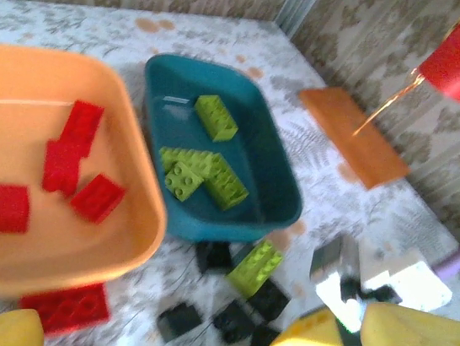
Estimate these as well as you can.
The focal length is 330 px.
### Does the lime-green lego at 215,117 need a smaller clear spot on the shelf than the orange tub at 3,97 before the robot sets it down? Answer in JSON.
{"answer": "yes"}

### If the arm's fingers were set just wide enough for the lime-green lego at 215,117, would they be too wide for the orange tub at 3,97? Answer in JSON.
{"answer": "no"}

